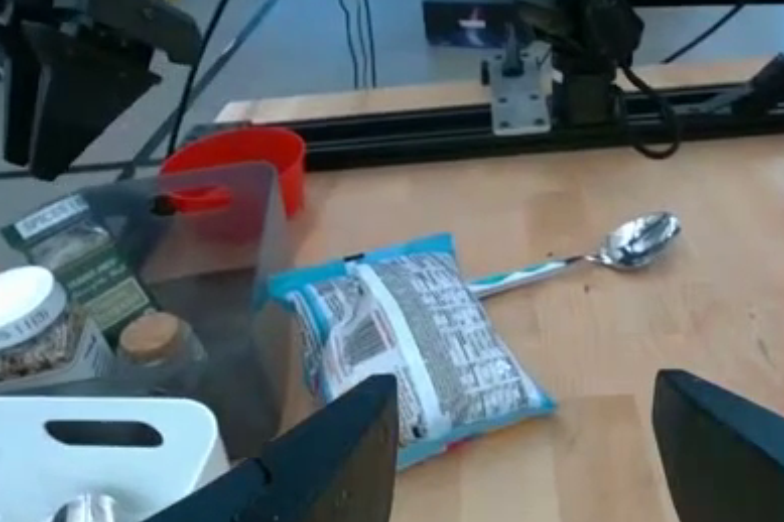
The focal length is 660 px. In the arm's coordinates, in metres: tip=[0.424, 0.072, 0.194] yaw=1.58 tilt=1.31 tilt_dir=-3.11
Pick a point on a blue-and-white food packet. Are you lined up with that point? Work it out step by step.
Blue-and-white food packet: pixel (418, 341)
Spot straight below the gripper: below the picture
Offset right in the picture ≈ -0.048 m
Offset up in the picture ≈ 0.185 m
Picture right, in the arm's axes = (cos(yaw), sin(yaw)) = (cos(1.58), sin(1.58)) = (-0.009, 1.000)
Picture up, in the arm's axes = (-sin(yaw), cos(yaw)) = (-1.000, -0.009)
Move = offset right · picture right + offset up · picture up = -0.048 · (-0.009, 1.000) + 0.185 · (-1.000, -0.009) = (-0.185, -0.050) m
Target = tip + move = (0.424, 0.072) + (-0.185, -0.050) = (0.239, 0.022) m
Length of the move = √((-0.185)² + (-0.050)²) = 0.192 m
Lined up (within 0.02 m)? 0.192 ≥ 0.02, so no
